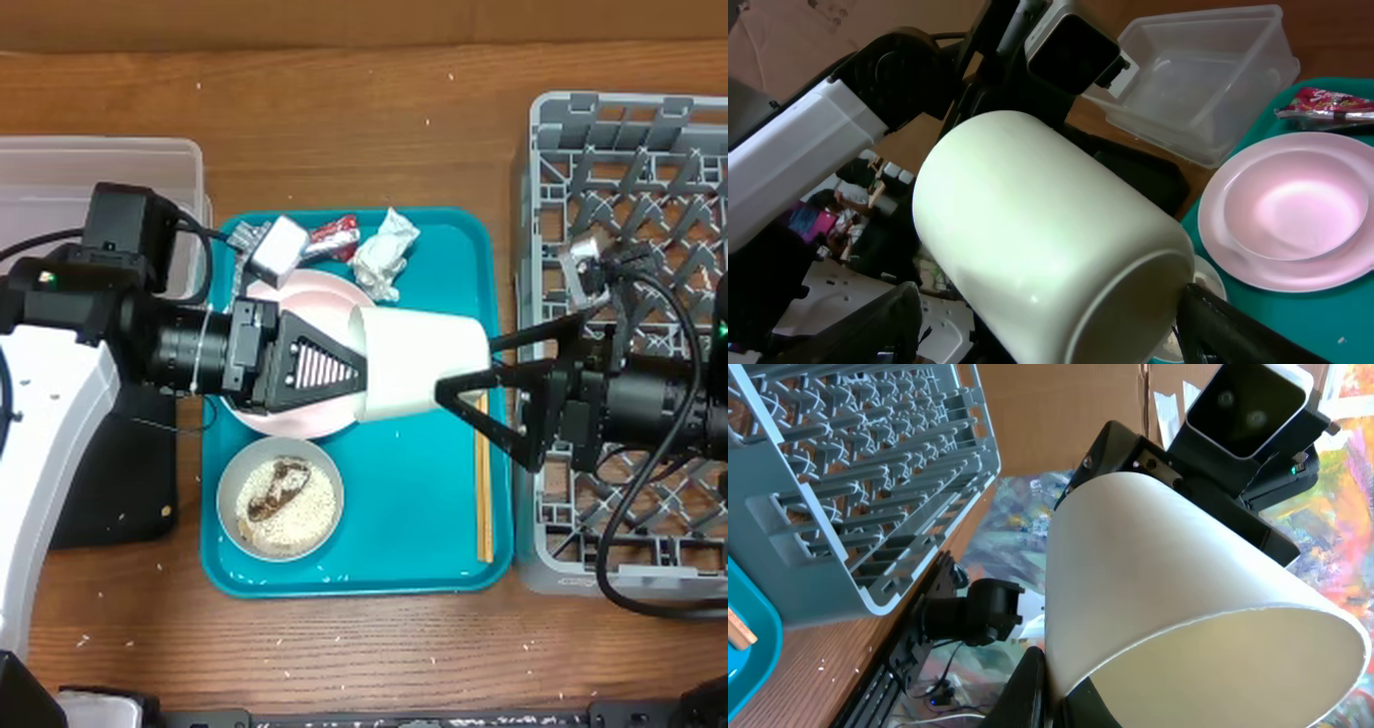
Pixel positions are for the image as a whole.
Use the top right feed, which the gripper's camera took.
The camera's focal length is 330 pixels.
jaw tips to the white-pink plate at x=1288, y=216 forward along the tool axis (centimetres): 23.1
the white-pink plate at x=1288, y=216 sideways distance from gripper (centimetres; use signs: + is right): 25.6
